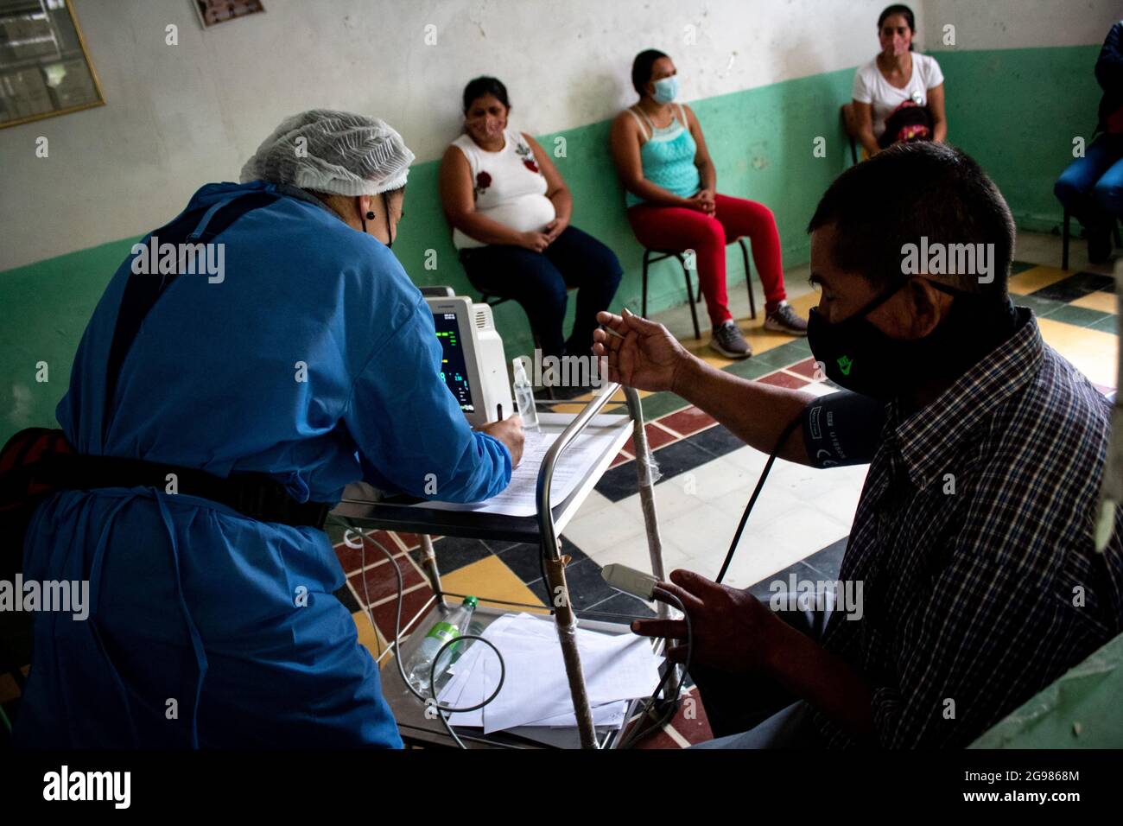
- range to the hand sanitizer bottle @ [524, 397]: 2.01 metres
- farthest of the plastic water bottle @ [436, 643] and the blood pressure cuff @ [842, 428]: The plastic water bottle
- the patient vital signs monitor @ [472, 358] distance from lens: 1.82 metres
